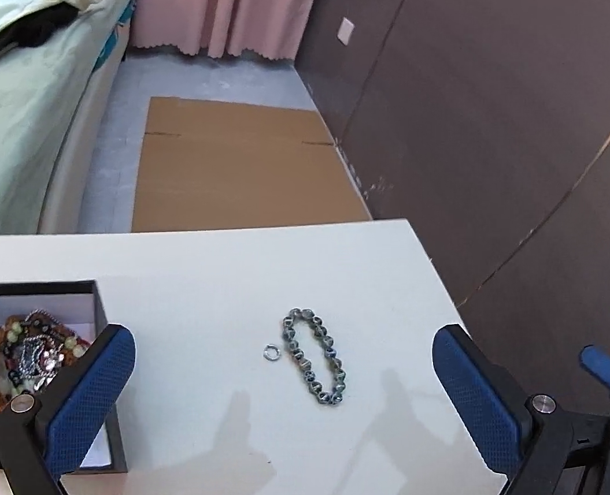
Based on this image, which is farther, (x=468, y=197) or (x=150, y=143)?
(x=150, y=143)

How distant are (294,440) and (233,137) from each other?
1.073 meters

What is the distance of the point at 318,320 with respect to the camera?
0.937ft

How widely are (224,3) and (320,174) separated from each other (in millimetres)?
857

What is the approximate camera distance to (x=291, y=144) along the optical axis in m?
1.206

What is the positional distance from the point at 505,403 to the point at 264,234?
0.926 feet

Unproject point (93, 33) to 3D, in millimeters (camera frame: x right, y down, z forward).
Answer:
(-473, -480, 591)

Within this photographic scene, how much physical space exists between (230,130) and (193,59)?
1.980 ft

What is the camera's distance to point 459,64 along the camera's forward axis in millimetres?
703

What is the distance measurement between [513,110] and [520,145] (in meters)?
0.076

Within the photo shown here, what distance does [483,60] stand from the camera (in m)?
0.636

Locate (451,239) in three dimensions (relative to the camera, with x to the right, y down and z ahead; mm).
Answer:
(343, -14, 786)

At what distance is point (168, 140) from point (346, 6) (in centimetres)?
84.8

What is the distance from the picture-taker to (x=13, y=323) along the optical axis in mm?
173

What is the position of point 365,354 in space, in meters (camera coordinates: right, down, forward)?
(0.051, 0.090, 0.286)

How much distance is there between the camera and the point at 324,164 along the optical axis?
118.8cm

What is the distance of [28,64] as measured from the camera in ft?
1.319

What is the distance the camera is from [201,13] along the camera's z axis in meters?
1.208

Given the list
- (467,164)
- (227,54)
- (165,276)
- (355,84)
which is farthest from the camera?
(227,54)

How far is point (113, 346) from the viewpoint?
0.291 ft

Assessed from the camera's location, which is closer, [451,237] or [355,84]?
[451,237]

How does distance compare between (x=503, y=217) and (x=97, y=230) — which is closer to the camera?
(x=503, y=217)

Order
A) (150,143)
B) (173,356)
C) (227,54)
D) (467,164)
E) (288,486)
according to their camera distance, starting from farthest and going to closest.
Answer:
(227,54) > (150,143) > (467,164) > (173,356) > (288,486)
